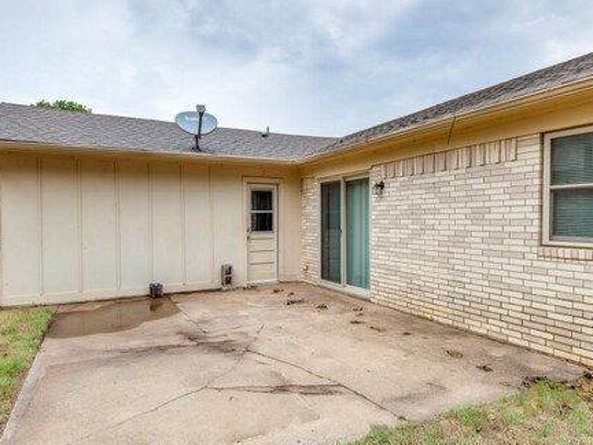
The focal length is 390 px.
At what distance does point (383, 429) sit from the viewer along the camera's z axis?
2.60 metres

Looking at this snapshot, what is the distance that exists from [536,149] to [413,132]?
5.04 feet

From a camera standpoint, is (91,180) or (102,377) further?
(91,180)

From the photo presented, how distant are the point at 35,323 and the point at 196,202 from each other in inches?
142

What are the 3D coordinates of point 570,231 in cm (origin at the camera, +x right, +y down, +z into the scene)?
(284, 10, 414)

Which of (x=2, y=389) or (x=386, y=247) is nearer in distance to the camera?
(x=2, y=389)

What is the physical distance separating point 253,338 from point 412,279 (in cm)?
268

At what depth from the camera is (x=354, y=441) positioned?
2457 millimetres

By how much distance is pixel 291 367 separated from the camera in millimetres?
3761

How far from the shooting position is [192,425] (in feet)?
8.74

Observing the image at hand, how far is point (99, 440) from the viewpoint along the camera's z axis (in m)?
2.48

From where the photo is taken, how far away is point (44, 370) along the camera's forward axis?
3.69 metres

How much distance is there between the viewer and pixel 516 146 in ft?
14.9

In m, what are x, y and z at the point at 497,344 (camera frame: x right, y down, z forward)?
(2.31, 1.40, 4.53)

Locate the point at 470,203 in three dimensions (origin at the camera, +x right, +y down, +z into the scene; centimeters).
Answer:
(222, -23, 510)

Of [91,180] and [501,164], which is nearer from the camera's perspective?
[501,164]

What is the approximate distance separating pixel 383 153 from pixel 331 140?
5517 millimetres

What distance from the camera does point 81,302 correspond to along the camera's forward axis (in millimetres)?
6928

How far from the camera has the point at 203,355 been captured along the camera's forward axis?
4105 millimetres

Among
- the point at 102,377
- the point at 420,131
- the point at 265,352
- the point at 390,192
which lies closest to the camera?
the point at 102,377

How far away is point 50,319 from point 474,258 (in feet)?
19.6

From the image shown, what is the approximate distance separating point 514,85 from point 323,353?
14.1 feet

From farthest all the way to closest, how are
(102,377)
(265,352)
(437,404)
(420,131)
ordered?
1. (420,131)
2. (265,352)
3. (102,377)
4. (437,404)
